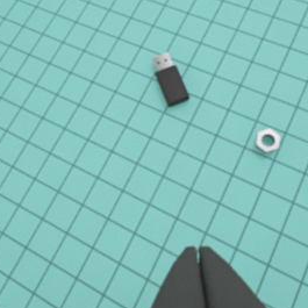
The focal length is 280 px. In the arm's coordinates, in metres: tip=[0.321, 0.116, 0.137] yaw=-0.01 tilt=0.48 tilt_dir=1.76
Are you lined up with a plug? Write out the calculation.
Plug: at (170, 80)
Where the gripper would land: (200, 249)
Offset right in the picture ≈ -0.015 m
Offset up in the picture ≈ 0.107 m
Picture right, in the arm's axes = (cos(yaw), sin(yaw)) = (cos(-0.01), sin(-0.01)) = (1.000, -0.010)
Picture up, in the arm's axes = (-sin(yaw), cos(yaw)) = (0.010, 1.000)
Move = offset right · picture right + offset up · picture up = -0.015 · (1.000, -0.010) + 0.107 · (0.010, 1.000) = (-0.014, 0.107) m
Target = tip + move = (0.321, 0.116) + (-0.014, 0.107) = (0.307, 0.223) m
Distance to move = √((-0.014)² + 0.107²) = 0.108 m
Lined up (within 0.02 m)? 0.108 ≥ 0.02, so no
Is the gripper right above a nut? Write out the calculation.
Nut: at (271, 136)
Where the gripper would land: (200, 249)
Offset right in the picture ≈ 0.047 m
Offset up in the picture ≈ 0.065 m
Picture right, in the arm's axes = (cos(yaw), sin(yaw)) = (cos(-0.01), sin(-0.01)) = (1.000, -0.010)
Picture up, in the arm's axes = (-sin(yaw), cos(yaw)) = (0.010, 1.000)
Move = offset right · picture right + offset up · picture up = 0.047 · (1.000, -0.010) + 0.065 · (0.010, 1.000) = (0.048, 0.065) m
Target = tip + move = (0.321, 0.116) + (0.048, 0.065) = (0.369, 0.181) m
Distance to move = √(0.048² + 0.065²) = 0.081 m
Lined up (within 0.02 m)? 0.081 ≥ 0.02, so no
